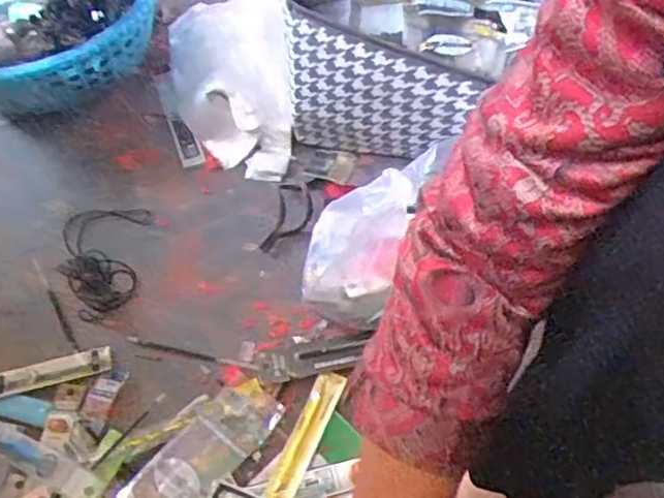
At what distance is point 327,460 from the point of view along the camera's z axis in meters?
0.567

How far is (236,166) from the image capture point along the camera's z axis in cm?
74.3

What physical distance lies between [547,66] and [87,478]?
49.2 cm

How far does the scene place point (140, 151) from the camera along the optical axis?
753 mm

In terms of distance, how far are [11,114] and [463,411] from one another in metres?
0.681

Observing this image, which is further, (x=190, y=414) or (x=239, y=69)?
(x=239, y=69)

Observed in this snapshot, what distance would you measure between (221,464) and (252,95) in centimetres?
39.1

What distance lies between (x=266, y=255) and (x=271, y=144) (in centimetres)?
14.2

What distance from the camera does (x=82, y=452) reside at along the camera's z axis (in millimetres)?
573

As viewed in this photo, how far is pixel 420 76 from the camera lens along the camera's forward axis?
0.577m

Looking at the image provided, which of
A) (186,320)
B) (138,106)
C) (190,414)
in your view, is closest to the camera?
(190,414)

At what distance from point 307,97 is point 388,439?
17.45 inches

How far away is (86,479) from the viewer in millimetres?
543

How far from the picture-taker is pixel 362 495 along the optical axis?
1.076ft

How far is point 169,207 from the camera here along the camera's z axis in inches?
28.39

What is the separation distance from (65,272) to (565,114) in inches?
22.78

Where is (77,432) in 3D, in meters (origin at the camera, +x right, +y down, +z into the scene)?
(-0.226, 0.163, 0.586)

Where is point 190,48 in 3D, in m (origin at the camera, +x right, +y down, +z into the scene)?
(-0.169, -0.240, 0.785)

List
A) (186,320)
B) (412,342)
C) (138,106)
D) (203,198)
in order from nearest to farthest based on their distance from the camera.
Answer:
(412,342)
(186,320)
(203,198)
(138,106)

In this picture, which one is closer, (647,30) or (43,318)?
(647,30)

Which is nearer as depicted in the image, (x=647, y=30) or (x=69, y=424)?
(x=647, y=30)

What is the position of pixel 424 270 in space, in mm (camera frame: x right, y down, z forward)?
(43, 10, 301)

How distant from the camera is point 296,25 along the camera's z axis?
612 mm
